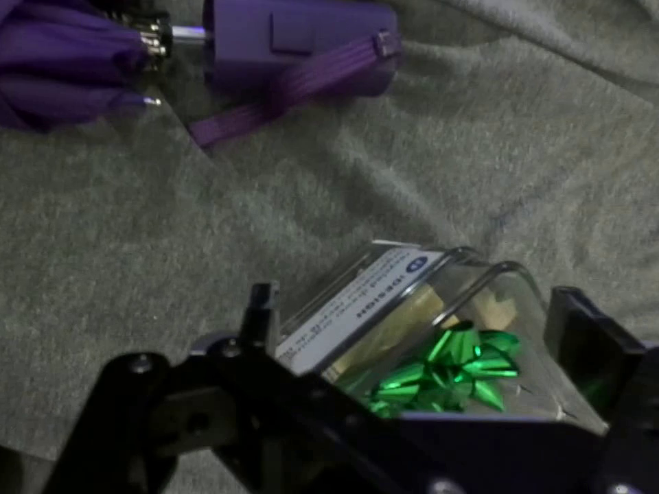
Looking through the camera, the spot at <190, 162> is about 21.0 centimeters away.
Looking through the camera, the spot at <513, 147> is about 26.5 centimeters away.
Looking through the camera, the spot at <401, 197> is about 24.9 centimeters away.
